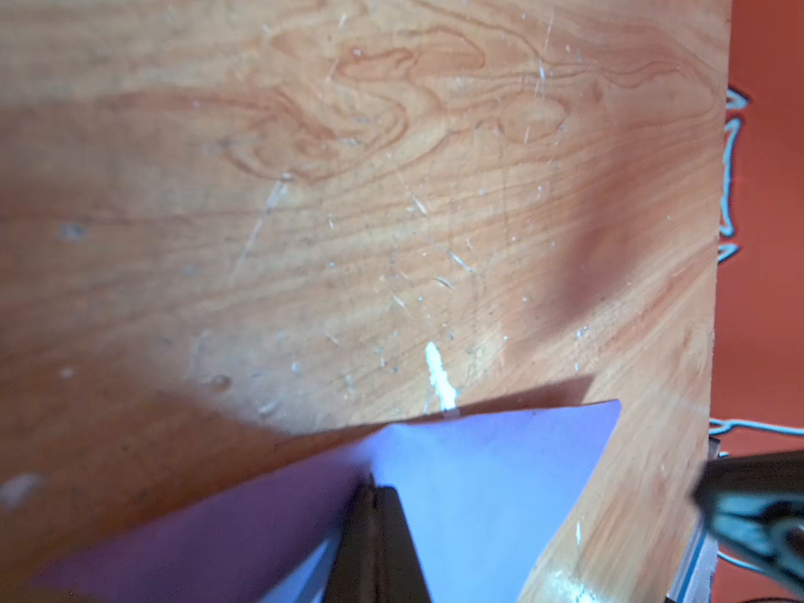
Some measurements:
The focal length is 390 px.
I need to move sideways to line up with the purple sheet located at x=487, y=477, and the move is 0.039 m right.
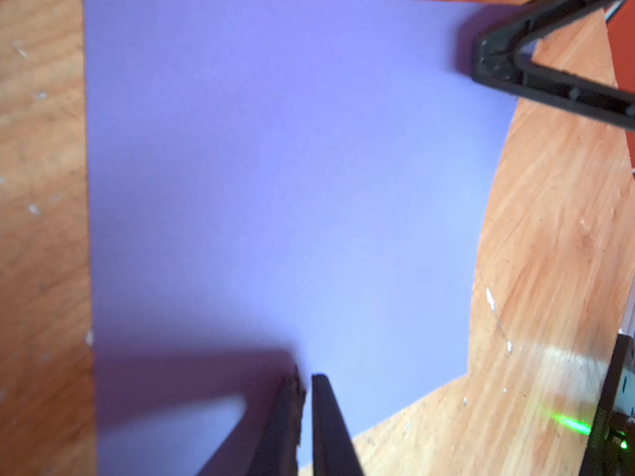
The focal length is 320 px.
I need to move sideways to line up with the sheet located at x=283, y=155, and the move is 0.004 m left.
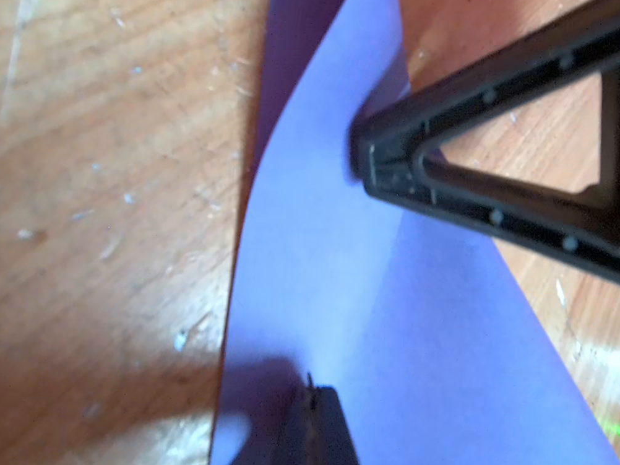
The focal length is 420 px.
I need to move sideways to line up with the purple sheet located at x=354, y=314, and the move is 0.012 m right.
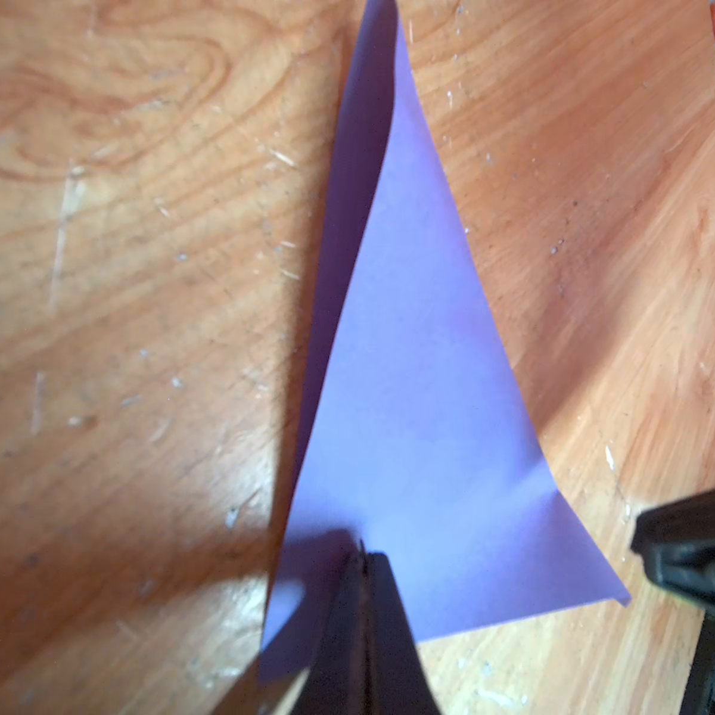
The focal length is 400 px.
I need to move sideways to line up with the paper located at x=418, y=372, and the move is 0.015 m right.
